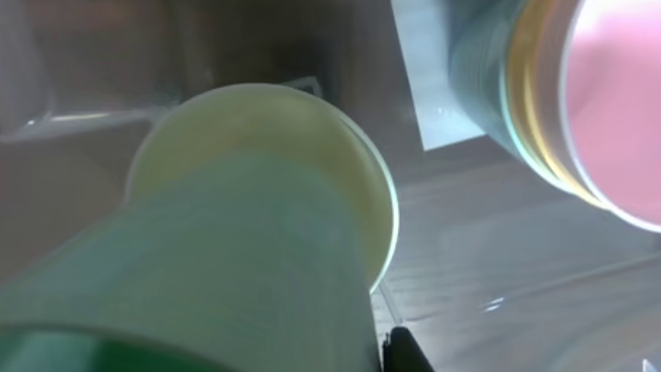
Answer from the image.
Operator: Is the spot at 634,361 set back farther from the camera than the spot at 59,62?
(a) Yes
(b) No
Robot: a
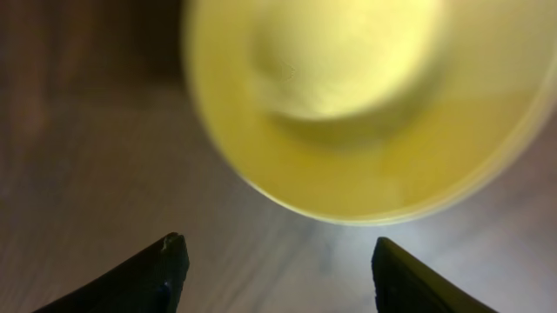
Operator: Is the spot at 141,223 set back farther from the camera than the spot at 438,142?
(a) No
(b) Yes
Robot: b
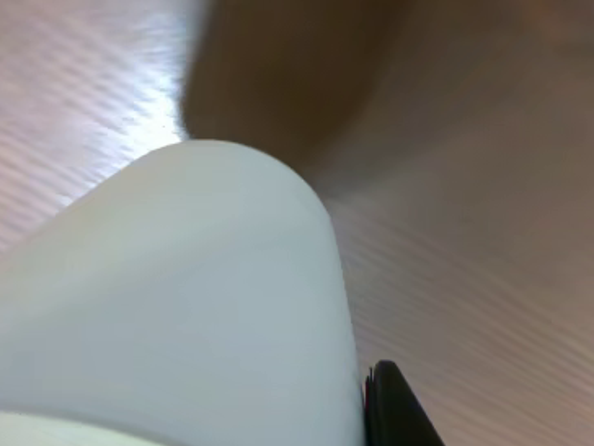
Operator: Is the spot at 444,102 set back farther from the camera than the spot at 338,440?
(a) No
(b) Yes
Robot: b
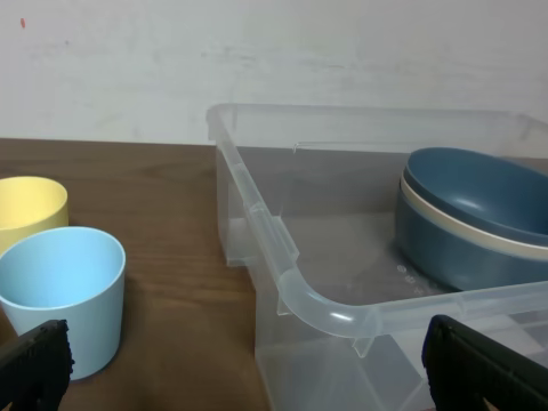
Operator: Is the spot at 41,202 set back farther from the camera than the spot at 27,34?
(a) Yes
(b) No
Robot: b
